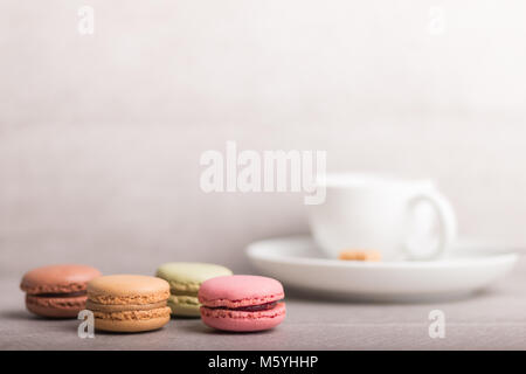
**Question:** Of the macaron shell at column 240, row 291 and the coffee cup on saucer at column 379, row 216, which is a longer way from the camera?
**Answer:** The coffee cup on saucer.

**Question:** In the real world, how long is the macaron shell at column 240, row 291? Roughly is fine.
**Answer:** Around 4cm long.

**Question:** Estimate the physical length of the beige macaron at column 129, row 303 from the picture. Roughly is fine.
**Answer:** That's around 4cm.

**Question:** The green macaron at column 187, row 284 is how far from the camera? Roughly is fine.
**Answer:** Approximately 66cm.

